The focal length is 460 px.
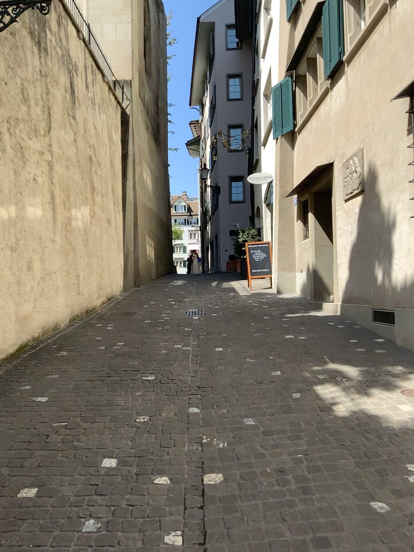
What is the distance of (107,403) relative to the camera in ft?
12.6

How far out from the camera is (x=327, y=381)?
4250 mm

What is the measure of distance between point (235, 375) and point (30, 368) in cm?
213

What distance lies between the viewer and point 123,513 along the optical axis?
94.1 inches

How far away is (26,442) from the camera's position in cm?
315

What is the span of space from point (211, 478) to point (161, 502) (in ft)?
1.14

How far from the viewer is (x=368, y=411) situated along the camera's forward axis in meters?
3.56

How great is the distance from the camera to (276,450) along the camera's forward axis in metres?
3.00

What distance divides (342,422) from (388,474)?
71cm

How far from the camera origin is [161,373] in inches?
182

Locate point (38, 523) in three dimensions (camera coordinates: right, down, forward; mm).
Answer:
(-839, 1239, 2285)

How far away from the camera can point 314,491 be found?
2521mm

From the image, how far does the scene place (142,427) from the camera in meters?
3.40

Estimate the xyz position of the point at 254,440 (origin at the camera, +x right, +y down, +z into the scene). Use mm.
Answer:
(320, 1136, 3158)

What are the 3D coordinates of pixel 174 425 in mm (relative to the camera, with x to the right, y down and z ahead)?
(-248, 1123, 3436)
